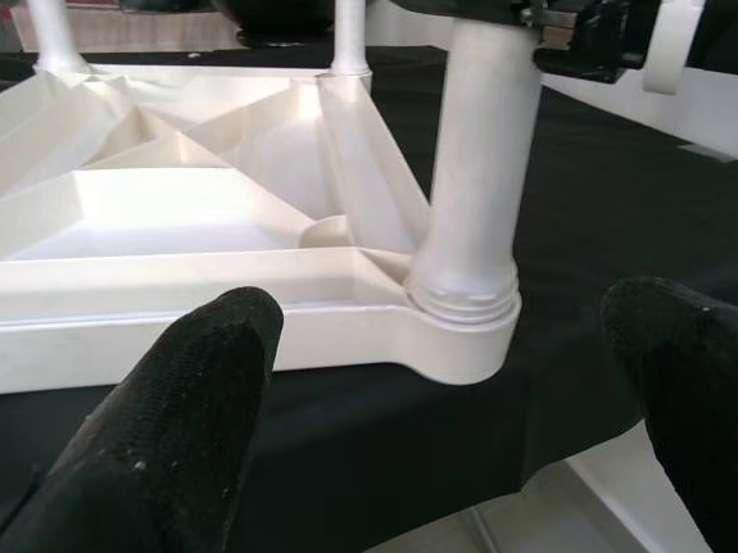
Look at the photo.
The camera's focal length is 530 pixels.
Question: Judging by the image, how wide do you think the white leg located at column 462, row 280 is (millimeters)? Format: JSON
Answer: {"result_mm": 40}

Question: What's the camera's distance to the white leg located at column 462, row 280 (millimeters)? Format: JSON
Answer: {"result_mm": 259}

